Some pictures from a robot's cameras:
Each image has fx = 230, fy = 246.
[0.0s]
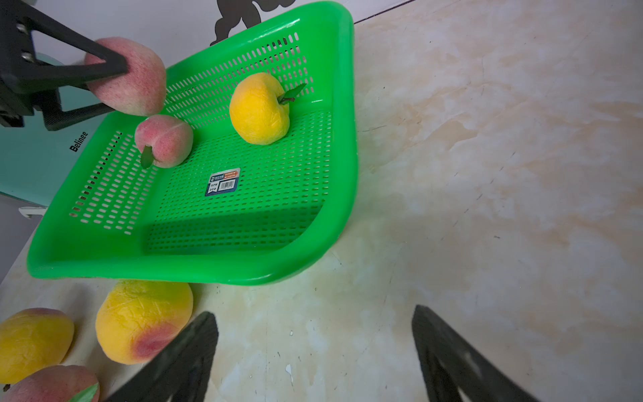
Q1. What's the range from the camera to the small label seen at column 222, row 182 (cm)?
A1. 31.4 cm

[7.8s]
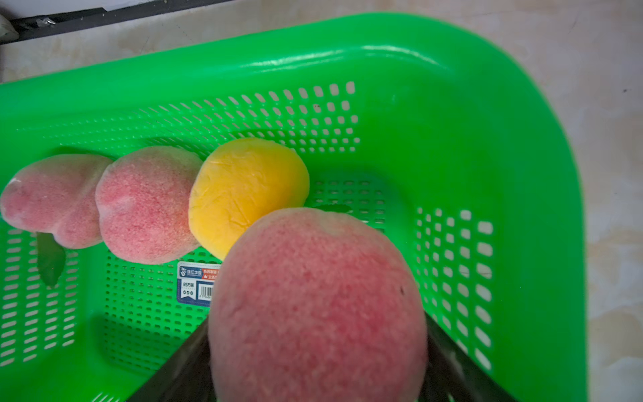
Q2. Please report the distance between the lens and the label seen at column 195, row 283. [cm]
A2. 20.4 cm

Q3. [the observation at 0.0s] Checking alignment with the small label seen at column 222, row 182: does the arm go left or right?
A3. Left

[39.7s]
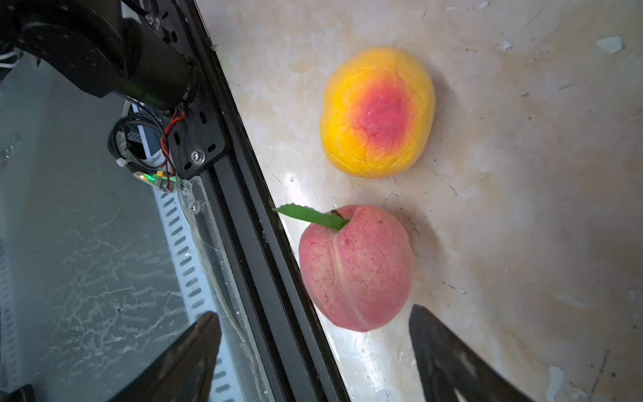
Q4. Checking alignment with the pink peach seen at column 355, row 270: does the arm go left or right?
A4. Right

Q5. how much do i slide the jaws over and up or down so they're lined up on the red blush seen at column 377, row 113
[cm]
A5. 3.3 cm to the right; 7.0 cm up

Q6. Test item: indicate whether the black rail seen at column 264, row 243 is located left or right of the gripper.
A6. Left

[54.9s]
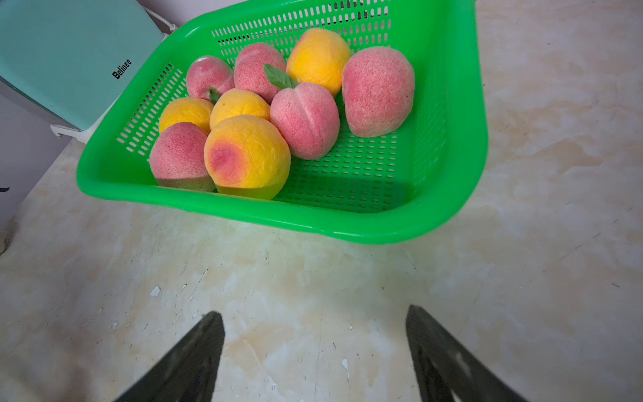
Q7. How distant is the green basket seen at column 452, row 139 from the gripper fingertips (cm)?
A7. 12.5 cm

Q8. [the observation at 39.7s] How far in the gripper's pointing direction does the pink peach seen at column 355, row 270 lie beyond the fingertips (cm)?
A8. 3.0 cm

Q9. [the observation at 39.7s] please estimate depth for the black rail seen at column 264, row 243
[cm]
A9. 22.5 cm

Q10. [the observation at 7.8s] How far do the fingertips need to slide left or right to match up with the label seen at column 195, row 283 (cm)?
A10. 10.9 cm to the left

